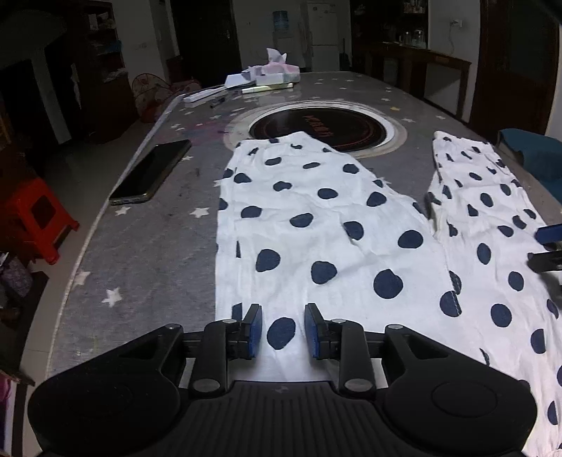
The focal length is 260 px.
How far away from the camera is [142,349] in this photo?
0.074 m

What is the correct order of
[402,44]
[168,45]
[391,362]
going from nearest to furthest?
[391,362], [402,44], [168,45]

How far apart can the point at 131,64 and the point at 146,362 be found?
14.495 ft

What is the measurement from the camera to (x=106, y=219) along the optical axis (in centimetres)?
28.6

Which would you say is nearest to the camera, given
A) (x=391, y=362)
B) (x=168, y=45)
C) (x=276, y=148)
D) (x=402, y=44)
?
(x=391, y=362)

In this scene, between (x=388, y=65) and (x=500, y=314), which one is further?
(x=388, y=65)

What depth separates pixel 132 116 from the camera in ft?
10.229

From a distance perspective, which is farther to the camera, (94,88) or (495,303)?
(94,88)

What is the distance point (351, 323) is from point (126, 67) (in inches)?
175.77

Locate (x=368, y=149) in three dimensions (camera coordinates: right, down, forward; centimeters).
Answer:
(12.2, -13.9, 34.2)

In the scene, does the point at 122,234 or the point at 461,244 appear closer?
the point at 461,244

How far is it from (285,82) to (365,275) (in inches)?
25.54

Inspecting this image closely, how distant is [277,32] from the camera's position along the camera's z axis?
11.036 ft

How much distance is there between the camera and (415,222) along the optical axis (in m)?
0.204

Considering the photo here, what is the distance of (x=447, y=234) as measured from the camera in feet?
0.650

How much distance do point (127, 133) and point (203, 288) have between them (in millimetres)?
3682

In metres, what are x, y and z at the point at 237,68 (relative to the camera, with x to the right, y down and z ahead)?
(-0.809, -3.172, 3.802)

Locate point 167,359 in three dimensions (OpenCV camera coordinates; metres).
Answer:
(-0.035, 0.034, 0.069)

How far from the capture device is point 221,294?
0.190 meters

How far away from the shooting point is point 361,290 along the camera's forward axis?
0.172 meters

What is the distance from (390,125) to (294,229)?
1.092ft

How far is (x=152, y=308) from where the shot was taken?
0.617ft

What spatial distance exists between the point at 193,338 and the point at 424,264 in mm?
164
